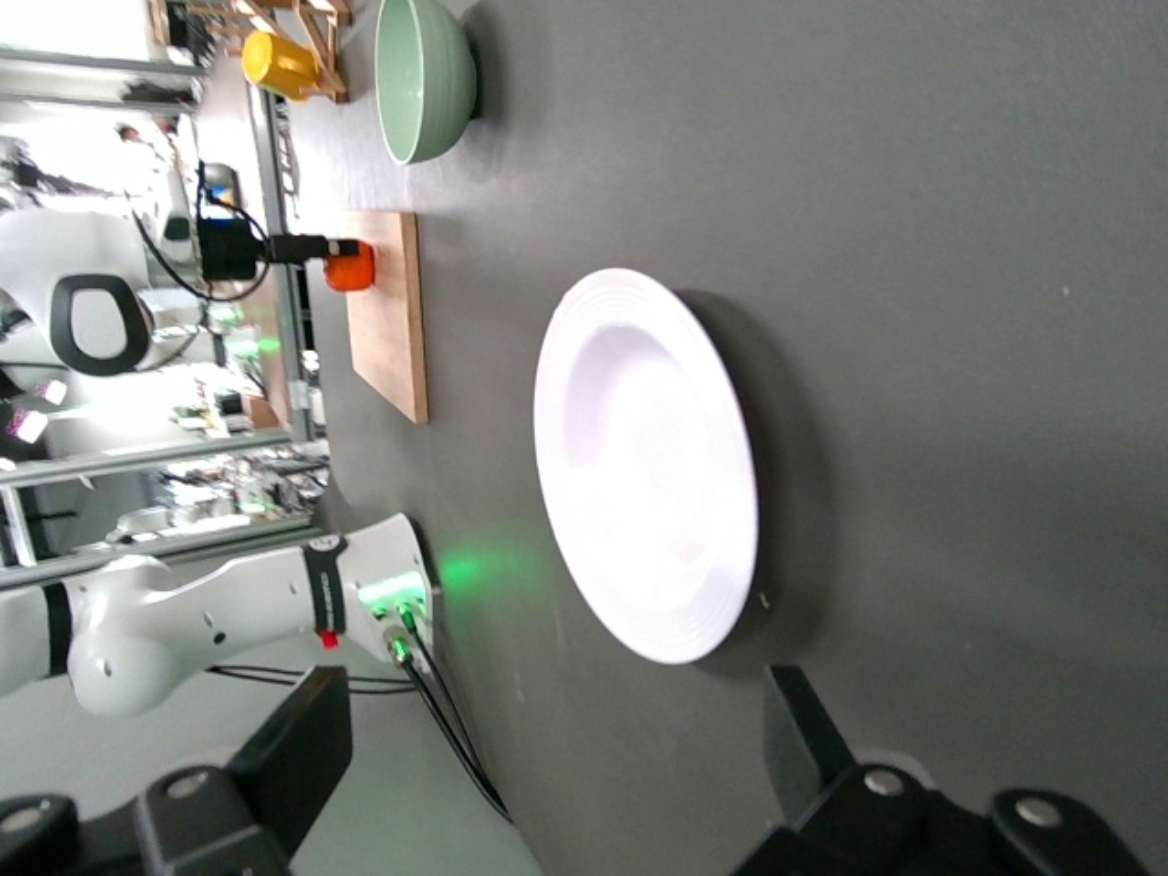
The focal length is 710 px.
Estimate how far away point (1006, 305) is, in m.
0.23
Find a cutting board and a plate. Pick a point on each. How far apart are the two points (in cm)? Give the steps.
Cutting board: at (387, 342), depth ≈ 88.2 cm
Plate: at (643, 446), depth ≈ 42.0 cm
Gap in the image plane ≈ 31.1 cm
Depth gap = 88.2 - 42.0 = 46.2 cm
Distance = √(gap in the image plane² + depth gap²) = √(31.1² + 46.2²) = 55.7 cm
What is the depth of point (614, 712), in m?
0.52
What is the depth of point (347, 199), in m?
1.01
